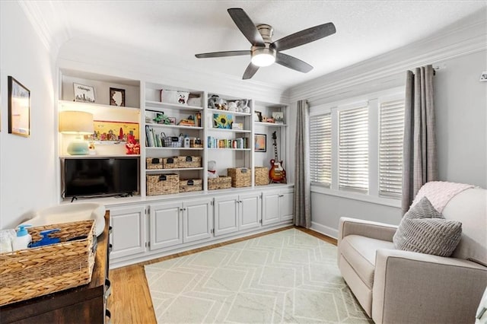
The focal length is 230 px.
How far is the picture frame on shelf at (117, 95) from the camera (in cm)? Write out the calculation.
Opposite edges: (117, 88), (117, 106)
Physical size ≈ 23.9 cm
Apparent size = 106 − 88 = 18 px
Depth = focal length × physical size ÷ apparent size = 230 × 23.9 ÷ 18 = 305.4 cm
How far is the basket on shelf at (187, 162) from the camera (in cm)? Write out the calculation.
Opposite edges: (177, 161), (201, 161)
Physical size ≈ 35.4 cm
Apparent size = 201 − 177 = 24 px
Depth = focal length × physical size ÷ apparent size = 230 × 35.4 ÷ 24 = 339.2 cm
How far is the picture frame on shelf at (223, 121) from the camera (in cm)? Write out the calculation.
Opposite edges: (213, 121), (233, 121)
Physical size ≈ 34.1 cm
Apparent size = 233 − 213 = 20 px
Depth = focal length × physical size ÷ apparent size = 230 × 34.1 ÷ 20 = 392.1 cm
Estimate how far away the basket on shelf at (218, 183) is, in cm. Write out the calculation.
Opposite edges: (207, 183), (231, 181)
Physical size ≈ 38.7 cm
Apparent size = √((231 − 207)² + (183 − 181)²) = 24 px
Depth = focal length × physical size ÷ apparent size = 230 × 38.7 ÷ 24 = 370.9 cm
